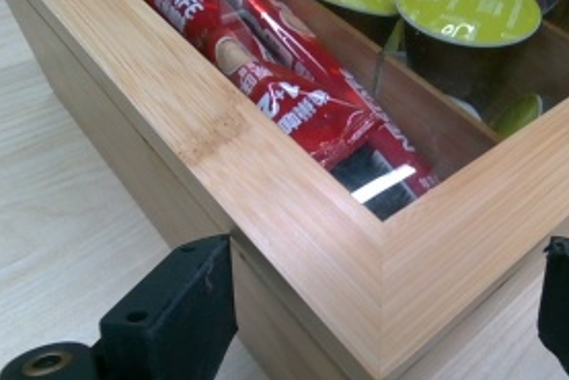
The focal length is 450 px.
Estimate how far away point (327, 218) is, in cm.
9.2
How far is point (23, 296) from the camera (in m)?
0.17
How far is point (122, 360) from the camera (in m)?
0.06
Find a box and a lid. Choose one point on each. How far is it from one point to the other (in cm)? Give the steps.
Box: pixel (362, 288), depth ≈ 8.4 cm
Lid: pixel (483, 21), depth ≈ 15.4 cm
Difference across the image ≈ 9.6 cm
Depth difference = 15.4 - 8.4 = 7.0 cm
Straight-line distance = √(difference across the image² + depth difference²) = √(9.6² + 7.0²) = 11.9 cm
